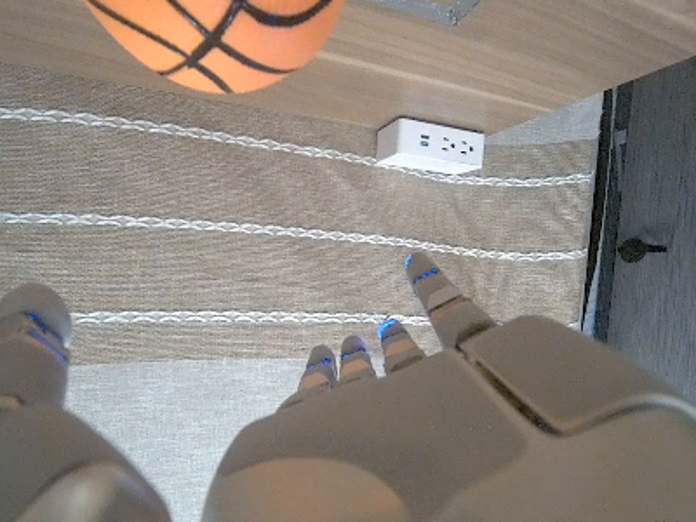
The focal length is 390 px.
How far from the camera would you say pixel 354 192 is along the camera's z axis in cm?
53.3

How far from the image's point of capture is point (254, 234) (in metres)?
0.493

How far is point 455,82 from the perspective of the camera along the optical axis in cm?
42.0

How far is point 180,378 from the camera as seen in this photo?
1.524ft

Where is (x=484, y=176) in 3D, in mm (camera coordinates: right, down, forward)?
(202, -114, 594)

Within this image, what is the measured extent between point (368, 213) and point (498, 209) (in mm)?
208

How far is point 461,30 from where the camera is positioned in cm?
33.5

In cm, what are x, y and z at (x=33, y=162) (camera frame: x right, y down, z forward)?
(-34.7, -9.9, 42.4)

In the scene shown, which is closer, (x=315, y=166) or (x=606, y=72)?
(x=606, y=72)

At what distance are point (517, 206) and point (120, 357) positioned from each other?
580 mm

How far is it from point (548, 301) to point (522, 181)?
0.580 feet

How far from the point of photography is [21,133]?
1.386 feet

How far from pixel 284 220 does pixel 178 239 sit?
13.1 centimetres

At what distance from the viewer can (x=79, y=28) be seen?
13.95 inches

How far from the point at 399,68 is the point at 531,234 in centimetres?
34.8

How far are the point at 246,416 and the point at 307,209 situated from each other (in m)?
0.258

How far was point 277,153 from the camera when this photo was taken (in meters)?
0.504

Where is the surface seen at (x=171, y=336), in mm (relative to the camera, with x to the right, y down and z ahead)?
(-215, 85, 462)

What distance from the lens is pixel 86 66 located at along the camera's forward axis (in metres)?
0.421
